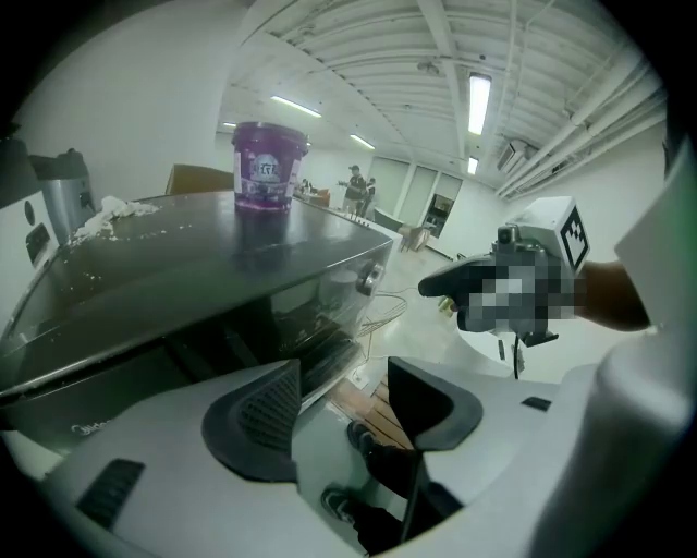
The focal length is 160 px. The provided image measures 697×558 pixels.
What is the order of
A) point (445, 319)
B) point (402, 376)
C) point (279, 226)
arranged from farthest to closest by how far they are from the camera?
point (445, 319), point (279, 226), point (402, 376)

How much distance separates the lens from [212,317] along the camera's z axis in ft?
0.284

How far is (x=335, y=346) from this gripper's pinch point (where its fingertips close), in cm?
19.8

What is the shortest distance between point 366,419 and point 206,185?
4.749ft

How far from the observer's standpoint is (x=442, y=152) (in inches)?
112.84

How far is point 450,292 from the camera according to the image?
0.187m

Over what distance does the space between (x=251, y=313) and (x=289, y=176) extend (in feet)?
1.008

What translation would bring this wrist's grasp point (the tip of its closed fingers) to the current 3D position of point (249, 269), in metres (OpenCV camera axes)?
(-0.089, -0.063, 0.022)

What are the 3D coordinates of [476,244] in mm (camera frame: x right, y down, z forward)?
(3597, -986, 3686)

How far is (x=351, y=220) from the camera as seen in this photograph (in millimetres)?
379

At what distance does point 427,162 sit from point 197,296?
5.836 meters

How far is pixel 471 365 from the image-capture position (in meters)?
1.078

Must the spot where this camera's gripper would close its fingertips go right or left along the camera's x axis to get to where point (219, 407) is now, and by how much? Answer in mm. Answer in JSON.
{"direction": "left", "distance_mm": 50}

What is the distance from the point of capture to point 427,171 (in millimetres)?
4168

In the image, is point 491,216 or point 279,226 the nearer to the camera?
point 279,226

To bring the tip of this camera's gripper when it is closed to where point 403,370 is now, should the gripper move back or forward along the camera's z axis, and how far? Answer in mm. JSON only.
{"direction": "back", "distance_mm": 39}

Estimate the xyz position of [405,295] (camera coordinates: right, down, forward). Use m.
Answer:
(0.916, 0.219, 2.325)

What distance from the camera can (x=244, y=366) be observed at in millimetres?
124

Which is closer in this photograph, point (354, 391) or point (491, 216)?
point (354, 391)

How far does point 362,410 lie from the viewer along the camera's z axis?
28.31 inches

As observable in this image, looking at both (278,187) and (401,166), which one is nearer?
(278,187)

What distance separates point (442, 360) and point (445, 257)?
400.5 centimetres

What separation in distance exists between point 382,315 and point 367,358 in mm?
641

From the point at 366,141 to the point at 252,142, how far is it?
17.334 ft

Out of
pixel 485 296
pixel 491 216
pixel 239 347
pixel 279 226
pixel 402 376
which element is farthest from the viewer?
pixel 491 216

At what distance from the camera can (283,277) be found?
136 mm

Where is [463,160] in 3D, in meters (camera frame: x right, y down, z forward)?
(2.736, -2.749, 2.755)
